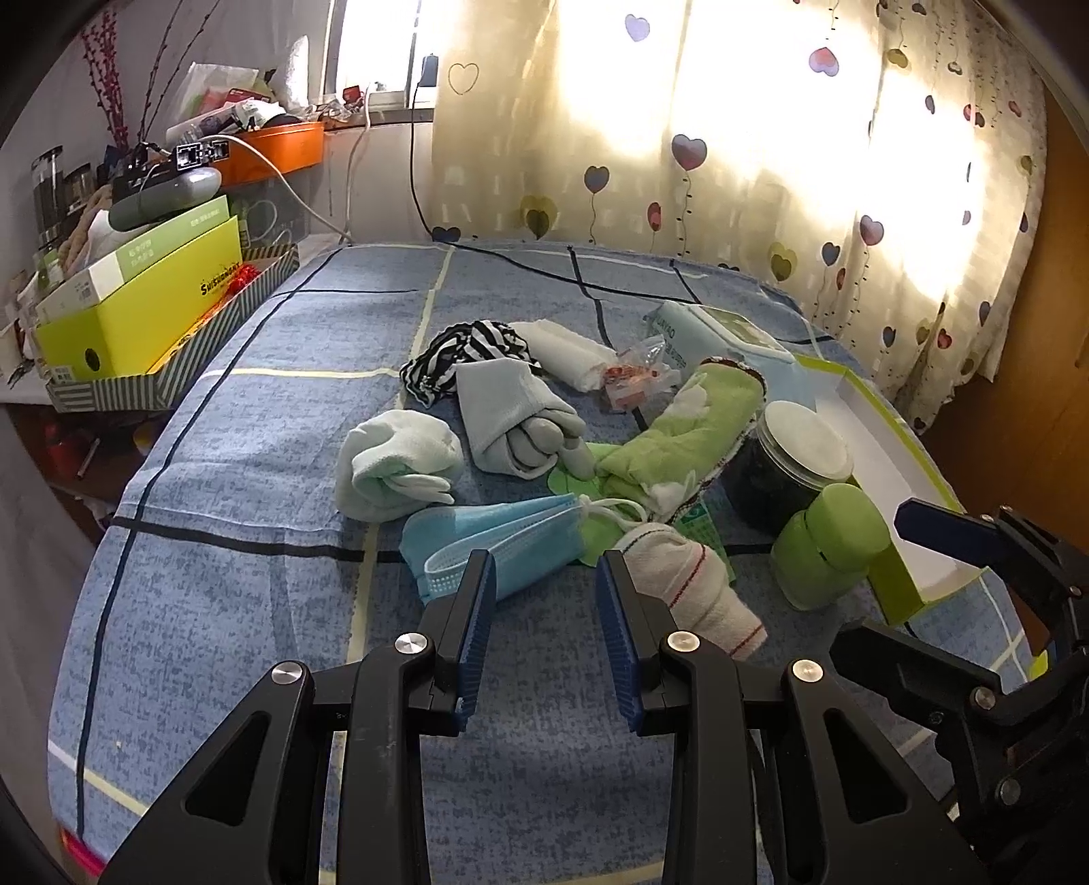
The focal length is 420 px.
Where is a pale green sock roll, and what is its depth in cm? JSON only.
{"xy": [395, 465], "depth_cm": 18.2}
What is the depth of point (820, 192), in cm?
51.9
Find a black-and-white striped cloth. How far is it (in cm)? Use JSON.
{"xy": [469, 348], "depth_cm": 25.2}
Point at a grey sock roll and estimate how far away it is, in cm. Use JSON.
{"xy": [516, 421], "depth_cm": 22.1}
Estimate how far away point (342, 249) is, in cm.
49.2
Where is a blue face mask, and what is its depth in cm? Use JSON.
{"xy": [500, 537], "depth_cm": 17.9}
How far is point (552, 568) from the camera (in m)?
0.193
